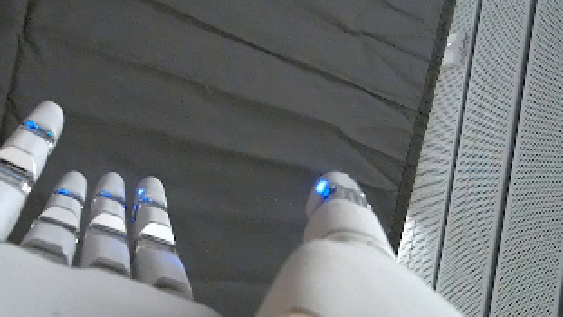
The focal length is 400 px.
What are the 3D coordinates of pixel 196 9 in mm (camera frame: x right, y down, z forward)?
(-137, -215, 622)

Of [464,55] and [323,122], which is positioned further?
[464,55]

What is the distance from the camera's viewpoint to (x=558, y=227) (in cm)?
139.9

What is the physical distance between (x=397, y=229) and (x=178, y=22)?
1.920 feet

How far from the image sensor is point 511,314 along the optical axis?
1443 millimetres

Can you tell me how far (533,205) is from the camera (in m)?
1.47

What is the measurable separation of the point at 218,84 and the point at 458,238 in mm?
1277

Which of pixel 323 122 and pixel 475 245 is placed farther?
pixel 475 245

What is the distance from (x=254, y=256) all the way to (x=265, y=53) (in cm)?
32.3

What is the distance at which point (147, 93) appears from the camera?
574 millimetres

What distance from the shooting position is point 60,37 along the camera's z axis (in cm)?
49.2

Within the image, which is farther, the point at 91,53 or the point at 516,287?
the point at 516,287

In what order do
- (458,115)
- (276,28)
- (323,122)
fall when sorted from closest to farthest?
(276,28) → (323,122) → (458,115)

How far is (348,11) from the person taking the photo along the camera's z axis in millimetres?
803

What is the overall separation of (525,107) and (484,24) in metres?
0.36

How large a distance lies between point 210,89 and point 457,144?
1.32 meters

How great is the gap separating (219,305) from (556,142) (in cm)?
122.8

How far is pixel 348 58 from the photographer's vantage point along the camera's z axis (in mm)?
807

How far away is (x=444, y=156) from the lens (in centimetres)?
175.4

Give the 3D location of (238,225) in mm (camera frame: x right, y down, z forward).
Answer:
(-78, 105, 679)

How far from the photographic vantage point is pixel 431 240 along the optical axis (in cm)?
171.7

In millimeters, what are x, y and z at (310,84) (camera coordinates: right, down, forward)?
(43, -122, 758)

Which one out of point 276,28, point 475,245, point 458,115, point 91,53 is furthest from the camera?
point 458,115
